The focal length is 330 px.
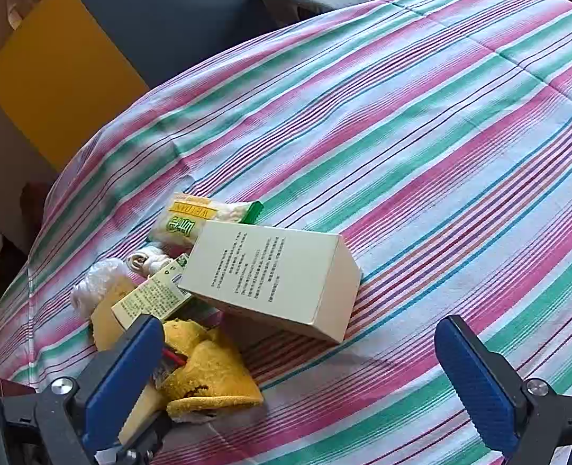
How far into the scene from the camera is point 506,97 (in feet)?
0.69

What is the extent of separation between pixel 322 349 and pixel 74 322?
0.30 m

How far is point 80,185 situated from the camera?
0.36 meters

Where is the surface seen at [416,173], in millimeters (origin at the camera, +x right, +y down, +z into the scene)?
(94, -42, 219)

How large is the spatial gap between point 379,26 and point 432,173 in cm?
23.3

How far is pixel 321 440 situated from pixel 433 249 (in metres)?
0.14

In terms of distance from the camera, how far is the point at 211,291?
18.5cm

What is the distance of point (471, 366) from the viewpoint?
79 mm

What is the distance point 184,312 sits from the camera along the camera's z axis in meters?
0.22

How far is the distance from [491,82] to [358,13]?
0.723 ft

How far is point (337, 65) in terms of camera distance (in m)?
0.32

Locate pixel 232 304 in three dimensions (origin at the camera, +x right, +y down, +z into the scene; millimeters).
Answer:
(-30, 40, 175)

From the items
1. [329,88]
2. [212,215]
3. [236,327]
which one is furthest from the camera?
[329,88]

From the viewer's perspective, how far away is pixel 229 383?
6.97 inches

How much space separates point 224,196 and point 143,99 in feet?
0.67

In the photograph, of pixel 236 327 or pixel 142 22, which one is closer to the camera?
pixel 236 327

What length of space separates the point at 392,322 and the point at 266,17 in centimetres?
82.9

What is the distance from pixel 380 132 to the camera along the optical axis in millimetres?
253

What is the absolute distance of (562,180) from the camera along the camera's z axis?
163 mm

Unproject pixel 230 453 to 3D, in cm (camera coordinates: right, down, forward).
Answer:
(-3.8, 14.8, 17.9)

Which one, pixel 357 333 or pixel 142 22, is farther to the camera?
pixel 142 22

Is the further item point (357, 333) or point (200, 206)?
point (200, 206)

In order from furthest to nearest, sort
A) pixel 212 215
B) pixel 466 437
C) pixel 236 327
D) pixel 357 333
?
pixel 212 215 > pixel 236 327 > pixel 357 333 > pixel 466 437
